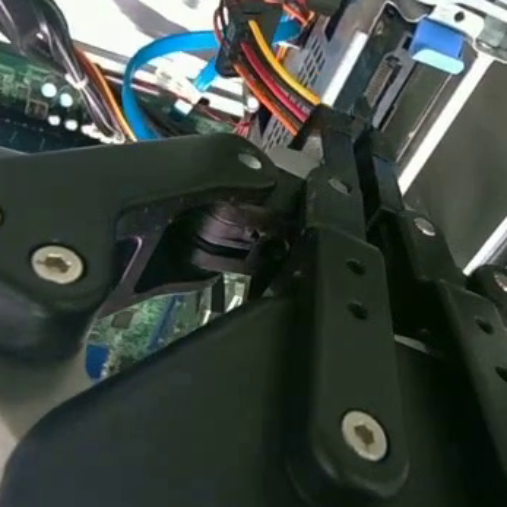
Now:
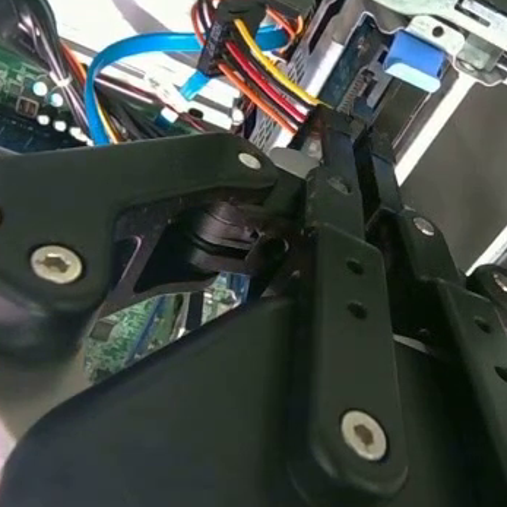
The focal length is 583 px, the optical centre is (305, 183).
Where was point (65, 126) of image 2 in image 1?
[76, 125]
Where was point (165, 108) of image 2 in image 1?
[179, 101]
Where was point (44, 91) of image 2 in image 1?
[53, 92]
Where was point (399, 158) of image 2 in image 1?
[423, 136]
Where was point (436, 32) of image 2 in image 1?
[457, 18]
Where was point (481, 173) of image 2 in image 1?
[491, 140]
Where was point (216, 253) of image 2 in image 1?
on the gripper
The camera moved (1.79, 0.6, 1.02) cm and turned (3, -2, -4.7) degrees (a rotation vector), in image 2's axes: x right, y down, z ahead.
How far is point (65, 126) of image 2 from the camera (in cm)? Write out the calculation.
Match in image 1: (76, 125)
Lens distortion: small
With the camera's turn undone = (76, 125) rotated by (-3, 2, 4.7) degrees = (104, 139)
Disparity in x = 104 - 65 = 39 px
Pixels from centre = 104 - 305 = -201 px
Depth = (focal length * move right - pixels from centre * move ahead) / disparity = (583 * 1.79 - (-201) * 1.02) / 39 = (1043.57 - (-205.02)) / 39 = 1248.59 / 39 = 32.0 cm
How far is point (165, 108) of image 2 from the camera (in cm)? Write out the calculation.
Match in image 1: (179, 101)
Lens distortion: small
With the camera's turn undone = (179, 101) rotated by (-3, 2, 4.7) degrees = (207, 123)
Disparity in x = 207 - 165 = 42 px
Pixels from centre = 207 - 305 = -98 px
Depth = (focal length * move right - pixels from centre * move ahead) / disparity = (583 * 1.79 - (-98) * 1.02) / 42 = (1043.57 - (-99.96)) / 42 = 1143.53 / 42 = 27.2 cm
